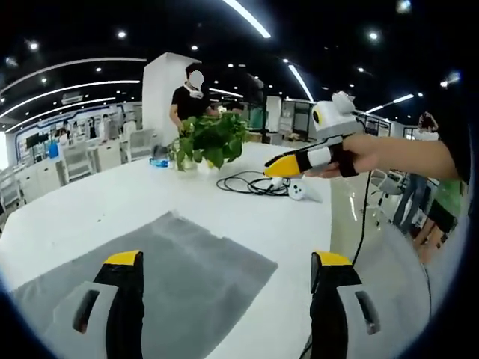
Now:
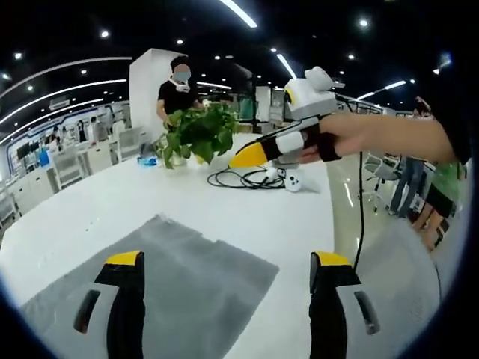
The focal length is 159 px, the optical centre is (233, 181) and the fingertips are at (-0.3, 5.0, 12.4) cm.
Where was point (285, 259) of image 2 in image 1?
[284, 258]
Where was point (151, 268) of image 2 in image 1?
[159, 258]
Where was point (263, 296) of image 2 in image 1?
[262, 288]
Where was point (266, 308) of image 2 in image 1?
[264, 299]
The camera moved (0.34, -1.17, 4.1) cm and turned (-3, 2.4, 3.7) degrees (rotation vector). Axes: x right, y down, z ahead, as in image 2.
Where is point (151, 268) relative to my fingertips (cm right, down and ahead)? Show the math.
Same point in image 1: (159, 258)
Lens distortion: too large to triangulate
Depth ≈ 24.5 cm
Right of the camera ≈ -15.9 cm
Down from the camera ≈ 16.9 cm
Offset = (right, down, depth) − fingertips = (-15.9, 16.9, 24.5) − (-0.3, 5.0, 12.4) = (-15.6, 11.9, 12.1) cm
Would the fingertips close on that exact spot? no
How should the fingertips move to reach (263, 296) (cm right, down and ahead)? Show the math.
Same point in image 1: (262, 288)
Lens distortion: too large to triangulate
Depth ≈ 20.9 cm
Right of the camera ≈ 5.0 cm
Down from the camera ≈ 18.9 cm
Offset = (right, down, depth) − fingertips = (5.0, 18.9, 20.9) − (-0.3, 5.0, 12.4) = (5.3, 13.9, 8.5) cm
Would the fingertips close on that exact spot? no
